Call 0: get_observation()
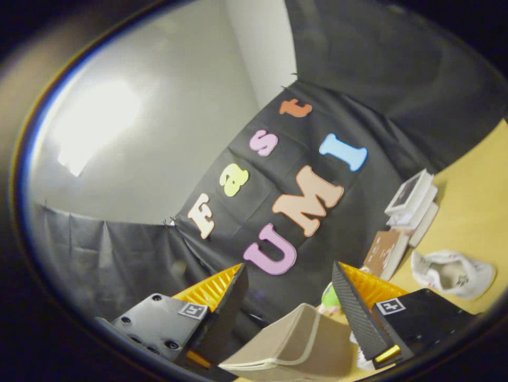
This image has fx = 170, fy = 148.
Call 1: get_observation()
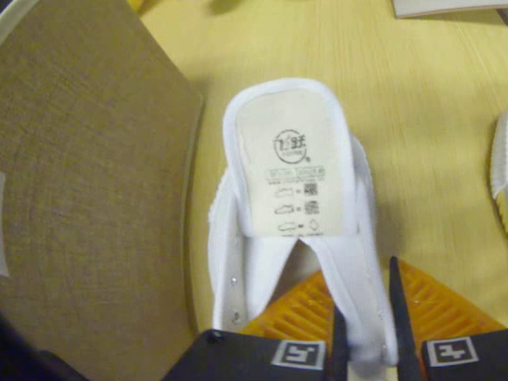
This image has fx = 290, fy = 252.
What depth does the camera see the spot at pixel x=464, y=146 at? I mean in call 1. 16.2 cm.
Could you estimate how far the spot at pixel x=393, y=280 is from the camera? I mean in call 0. 31.1 cm.
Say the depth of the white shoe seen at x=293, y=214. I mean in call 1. 11.0 cm.
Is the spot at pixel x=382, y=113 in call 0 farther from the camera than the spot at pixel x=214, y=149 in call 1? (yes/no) Yes.
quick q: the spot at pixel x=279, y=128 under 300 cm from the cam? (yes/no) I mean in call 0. Yes.
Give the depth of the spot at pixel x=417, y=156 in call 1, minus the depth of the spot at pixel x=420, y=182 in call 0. -19.7 cm.
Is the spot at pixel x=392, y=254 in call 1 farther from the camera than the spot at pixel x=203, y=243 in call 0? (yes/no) No.
